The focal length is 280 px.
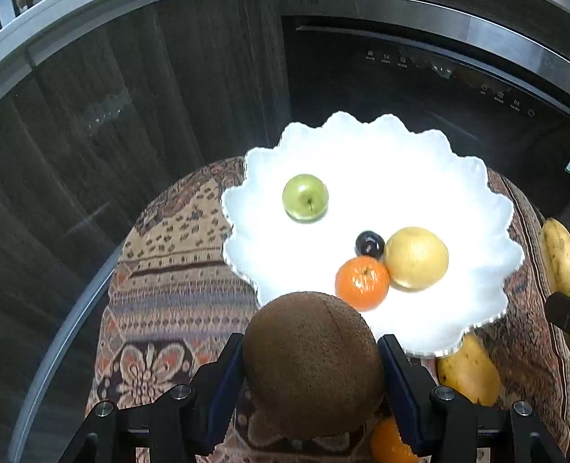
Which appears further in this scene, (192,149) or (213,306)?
(192,149)

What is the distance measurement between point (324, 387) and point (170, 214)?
1.054 feet

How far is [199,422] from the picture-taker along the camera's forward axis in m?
0.061

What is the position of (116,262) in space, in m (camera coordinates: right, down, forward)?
(-0.276, 0.040, 0.391)

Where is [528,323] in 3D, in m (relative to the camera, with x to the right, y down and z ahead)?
(0.250, 0.087, 0.192)

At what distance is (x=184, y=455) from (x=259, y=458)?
0.176 m

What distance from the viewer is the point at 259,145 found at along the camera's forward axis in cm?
60.3

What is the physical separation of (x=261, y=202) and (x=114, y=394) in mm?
252

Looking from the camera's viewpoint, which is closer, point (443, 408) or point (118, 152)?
point (443, 408)

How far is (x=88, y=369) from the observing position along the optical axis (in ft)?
1.218

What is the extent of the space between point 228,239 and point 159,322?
0.120 metres

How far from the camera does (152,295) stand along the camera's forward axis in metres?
0.272

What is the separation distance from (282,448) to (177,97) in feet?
1.528

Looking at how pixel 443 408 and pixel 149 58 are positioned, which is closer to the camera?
pixel 443 408

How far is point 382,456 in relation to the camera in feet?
0.453

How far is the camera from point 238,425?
0.187 meters

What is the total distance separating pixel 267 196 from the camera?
288 millimetres

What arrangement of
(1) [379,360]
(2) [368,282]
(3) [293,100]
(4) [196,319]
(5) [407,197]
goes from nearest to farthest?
(1) [379,360] < (2) [368,282] < (4) [196,319] < (5) [407,197] < (3) [293,100]

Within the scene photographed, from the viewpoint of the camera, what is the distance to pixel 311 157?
1.030ft

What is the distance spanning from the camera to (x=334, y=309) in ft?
0.322

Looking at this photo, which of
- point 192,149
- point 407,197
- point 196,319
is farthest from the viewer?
point 192,149

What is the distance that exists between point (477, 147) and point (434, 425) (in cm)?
47.5

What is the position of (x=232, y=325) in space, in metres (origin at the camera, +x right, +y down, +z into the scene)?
(-0.050, 0.086, 0.245)
